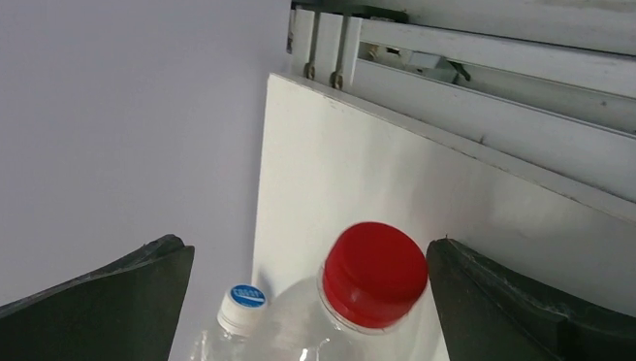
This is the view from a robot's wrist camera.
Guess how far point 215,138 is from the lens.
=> Roughly 26.1 cm.
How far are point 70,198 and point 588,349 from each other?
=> ~24.4 cm
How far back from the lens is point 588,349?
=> Point 588,349 sits about 6.3 cm away.
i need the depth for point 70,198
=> It's about 22.9 cm away.
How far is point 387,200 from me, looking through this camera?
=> Its depth is about 17.4 cm.
